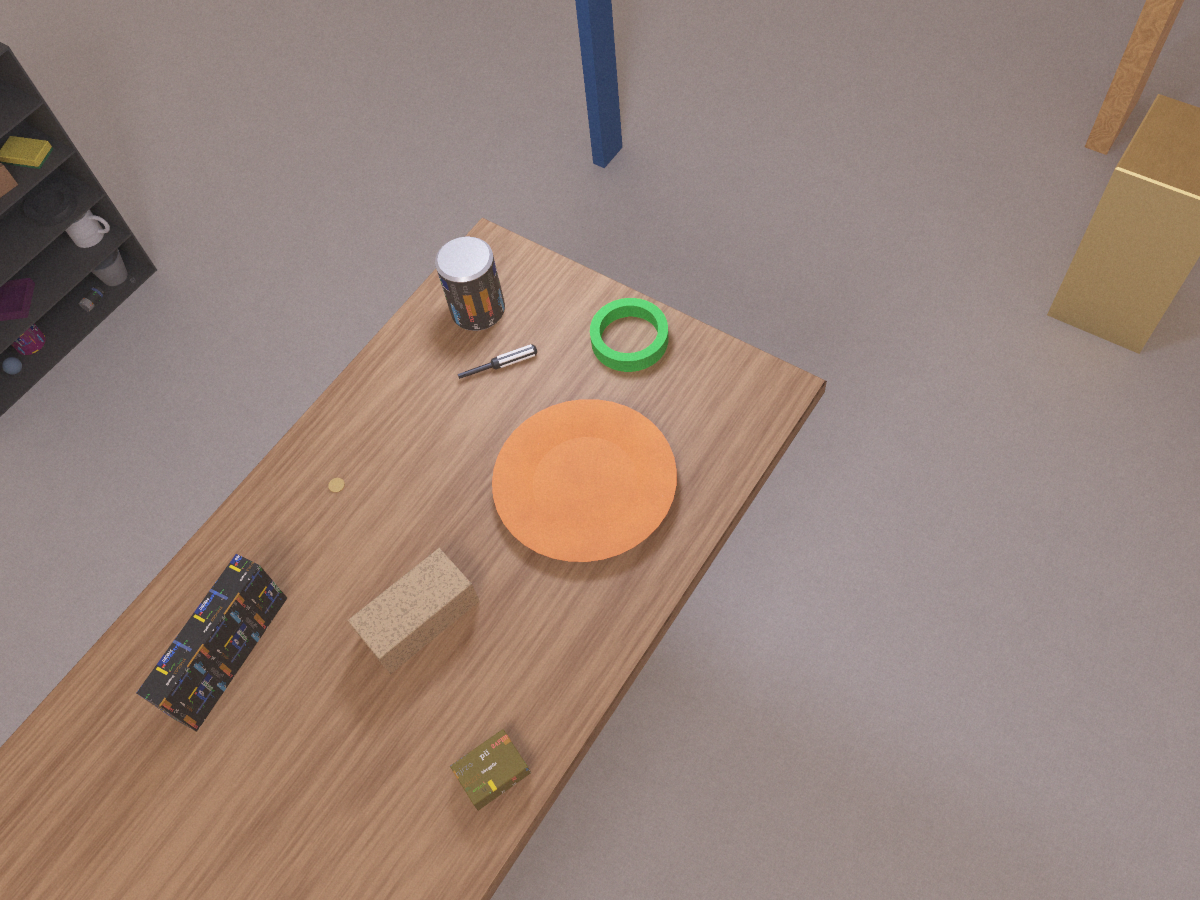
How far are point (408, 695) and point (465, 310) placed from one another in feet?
1.632

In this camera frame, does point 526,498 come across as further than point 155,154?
No

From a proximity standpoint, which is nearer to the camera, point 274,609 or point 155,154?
point 274,609

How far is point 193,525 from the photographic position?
240.4 centimetres

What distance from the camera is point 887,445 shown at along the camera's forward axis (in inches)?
93.47

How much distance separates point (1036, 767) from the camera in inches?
78.96

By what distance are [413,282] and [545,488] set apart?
1546 millimetres

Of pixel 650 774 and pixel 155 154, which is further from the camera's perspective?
pixel 155 154

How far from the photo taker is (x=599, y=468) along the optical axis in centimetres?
130.5

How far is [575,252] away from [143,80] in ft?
4.909

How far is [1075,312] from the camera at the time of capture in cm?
245.4

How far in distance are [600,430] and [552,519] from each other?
13.2cm

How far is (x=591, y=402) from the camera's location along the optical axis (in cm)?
133.9

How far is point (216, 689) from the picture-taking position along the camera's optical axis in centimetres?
118.4

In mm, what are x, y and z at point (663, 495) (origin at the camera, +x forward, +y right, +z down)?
(1268, 75, 54)

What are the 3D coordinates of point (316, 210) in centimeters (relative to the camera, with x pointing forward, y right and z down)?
(286.3, -75.7, -64.0)

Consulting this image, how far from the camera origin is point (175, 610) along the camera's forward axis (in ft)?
4.121
